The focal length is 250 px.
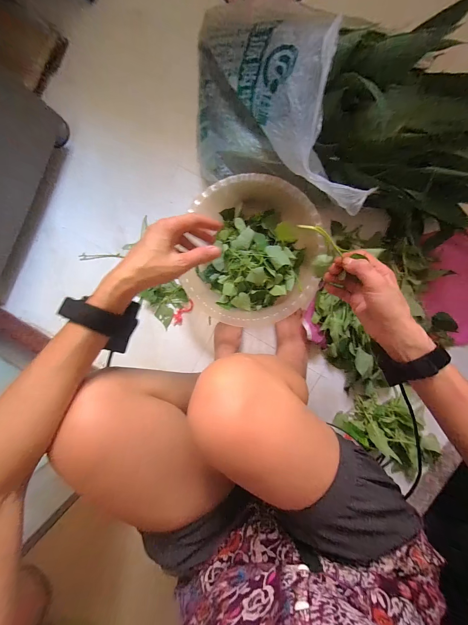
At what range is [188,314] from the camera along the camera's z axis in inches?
27.27

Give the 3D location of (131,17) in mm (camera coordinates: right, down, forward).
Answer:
(-286, -822, 708)

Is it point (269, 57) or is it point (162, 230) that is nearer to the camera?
point (162, 230)

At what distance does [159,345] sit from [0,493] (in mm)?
505

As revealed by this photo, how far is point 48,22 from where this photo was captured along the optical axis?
644 mm

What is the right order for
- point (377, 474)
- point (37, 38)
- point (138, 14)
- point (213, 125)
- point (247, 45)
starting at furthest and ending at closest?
point (138, 14), point (37, 38), point (213, 125), point (247, 45), point (377, 474)

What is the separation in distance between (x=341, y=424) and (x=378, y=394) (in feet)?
0.395

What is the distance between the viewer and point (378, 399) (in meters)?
0.632

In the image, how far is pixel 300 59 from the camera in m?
0.420

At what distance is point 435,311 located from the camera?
0.609 m

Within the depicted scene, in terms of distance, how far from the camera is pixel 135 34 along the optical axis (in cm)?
72.4

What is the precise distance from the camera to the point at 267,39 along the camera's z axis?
45.6 centimetres

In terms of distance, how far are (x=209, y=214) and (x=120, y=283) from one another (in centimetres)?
39.7

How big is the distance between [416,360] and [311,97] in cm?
43.9

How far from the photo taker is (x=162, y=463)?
1.044 ft

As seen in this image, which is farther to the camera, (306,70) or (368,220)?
(368,220)

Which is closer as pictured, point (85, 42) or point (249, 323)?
point (249, 323)

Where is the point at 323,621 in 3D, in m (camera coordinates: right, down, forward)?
(0.072, 0.247, 0.203)

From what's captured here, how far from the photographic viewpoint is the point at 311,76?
1.356 feet

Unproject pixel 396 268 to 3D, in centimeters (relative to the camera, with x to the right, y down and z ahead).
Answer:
(37.4, -10.1, 58.4)

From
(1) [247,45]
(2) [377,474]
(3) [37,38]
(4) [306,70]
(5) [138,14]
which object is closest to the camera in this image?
(2) [377,474]

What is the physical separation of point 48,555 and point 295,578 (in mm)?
807

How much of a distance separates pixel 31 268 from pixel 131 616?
102.3 cm
